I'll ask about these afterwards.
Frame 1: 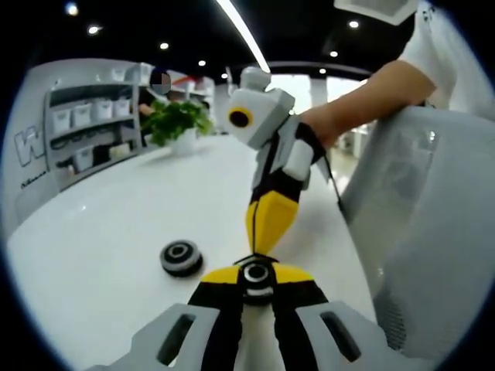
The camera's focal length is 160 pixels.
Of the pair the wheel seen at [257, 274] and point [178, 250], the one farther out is point [178, 250].
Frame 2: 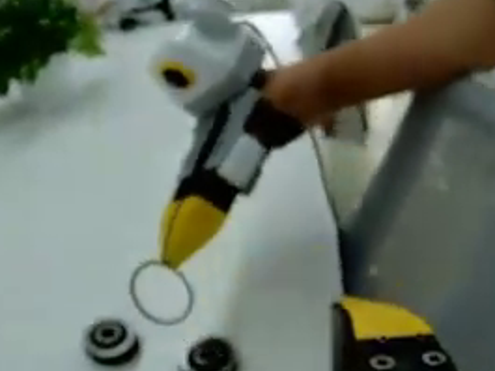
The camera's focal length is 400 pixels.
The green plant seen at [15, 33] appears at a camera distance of 67.4 cm.
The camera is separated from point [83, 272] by 37.4 cm.
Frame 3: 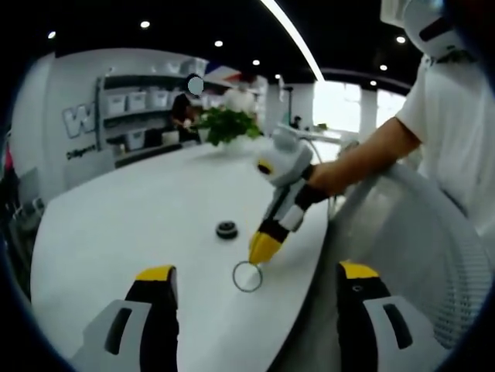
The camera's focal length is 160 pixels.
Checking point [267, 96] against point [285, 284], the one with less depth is point [285, 284].
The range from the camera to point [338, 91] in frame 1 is 400.4 cm.
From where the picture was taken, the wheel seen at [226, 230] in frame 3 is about 30.5 cm away.
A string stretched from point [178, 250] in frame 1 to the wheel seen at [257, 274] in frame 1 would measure 8.1 cm.
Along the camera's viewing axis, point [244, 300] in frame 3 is 18.7 cm out.
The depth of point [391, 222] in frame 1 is 14.3 cm.
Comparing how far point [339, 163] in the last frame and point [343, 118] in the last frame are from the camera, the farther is point [343, 118] in the last frame.
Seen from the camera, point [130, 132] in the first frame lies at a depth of 217.7 cm.
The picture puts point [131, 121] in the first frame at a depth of 206.1 cm.
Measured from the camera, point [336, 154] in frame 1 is 423.6 cm away.
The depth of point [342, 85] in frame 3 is 379.5 cm.
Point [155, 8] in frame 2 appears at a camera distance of 198.1 cm.
